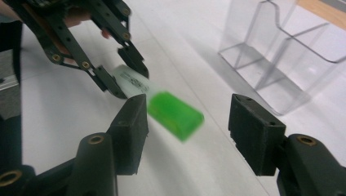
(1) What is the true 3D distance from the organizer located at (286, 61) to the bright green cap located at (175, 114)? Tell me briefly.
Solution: Close to 123 millimeters.
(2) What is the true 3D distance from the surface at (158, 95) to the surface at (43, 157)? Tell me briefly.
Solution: approx 142 millimeters
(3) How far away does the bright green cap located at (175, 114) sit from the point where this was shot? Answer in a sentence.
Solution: I'd estimate 131 millimeters.
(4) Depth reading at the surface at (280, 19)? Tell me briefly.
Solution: Around 214 millimeters.
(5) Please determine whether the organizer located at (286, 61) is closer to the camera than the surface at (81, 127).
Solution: yes
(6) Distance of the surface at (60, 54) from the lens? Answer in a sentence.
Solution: It's about 144 millimeters away.
